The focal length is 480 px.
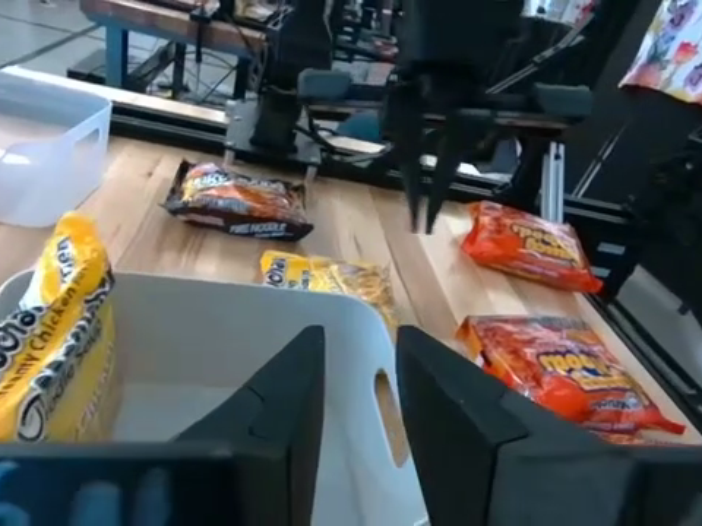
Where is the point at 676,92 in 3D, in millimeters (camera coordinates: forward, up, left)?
(2944, 1022, -1946)

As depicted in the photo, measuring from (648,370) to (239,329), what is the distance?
1.288ft

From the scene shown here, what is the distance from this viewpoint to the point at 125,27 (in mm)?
1469

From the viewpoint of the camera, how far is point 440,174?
0.32 meters

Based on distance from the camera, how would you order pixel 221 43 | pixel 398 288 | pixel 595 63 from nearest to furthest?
1. pixel 398 288
2. pixel 595 63
3. pixel 221 43

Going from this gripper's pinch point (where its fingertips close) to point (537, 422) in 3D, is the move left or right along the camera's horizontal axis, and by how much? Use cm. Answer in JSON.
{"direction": "right", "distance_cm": 2.1}

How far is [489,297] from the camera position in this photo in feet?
1.62

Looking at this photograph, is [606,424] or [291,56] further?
[291,56]

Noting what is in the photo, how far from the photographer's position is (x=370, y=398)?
0.27 m

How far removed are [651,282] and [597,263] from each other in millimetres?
2509

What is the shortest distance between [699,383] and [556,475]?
2.63m

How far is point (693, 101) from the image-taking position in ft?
9.25

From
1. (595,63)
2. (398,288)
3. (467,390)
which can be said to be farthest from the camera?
(595,63)

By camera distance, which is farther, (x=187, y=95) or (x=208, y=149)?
(x=187, y=95)

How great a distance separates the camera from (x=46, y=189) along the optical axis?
0.37 meters

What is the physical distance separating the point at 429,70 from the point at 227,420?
0.28 m

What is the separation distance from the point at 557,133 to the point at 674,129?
3235mm

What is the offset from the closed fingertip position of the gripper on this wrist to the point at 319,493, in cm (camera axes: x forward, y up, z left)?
(15.0, -10.7, 2.1)

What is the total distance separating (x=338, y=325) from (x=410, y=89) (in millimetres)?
156

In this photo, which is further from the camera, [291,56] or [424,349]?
[291,56]

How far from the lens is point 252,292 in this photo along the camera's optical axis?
0.873 ft

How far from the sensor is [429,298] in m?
0.46

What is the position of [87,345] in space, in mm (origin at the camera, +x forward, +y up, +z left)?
(194, -35, 112)

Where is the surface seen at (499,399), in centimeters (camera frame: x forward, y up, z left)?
(7.2, -2.0, -2.2)

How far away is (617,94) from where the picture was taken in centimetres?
334.0

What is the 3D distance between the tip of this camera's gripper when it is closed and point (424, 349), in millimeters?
21

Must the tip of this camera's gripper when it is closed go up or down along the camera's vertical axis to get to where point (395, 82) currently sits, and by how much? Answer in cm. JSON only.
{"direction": "up", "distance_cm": 13.7}
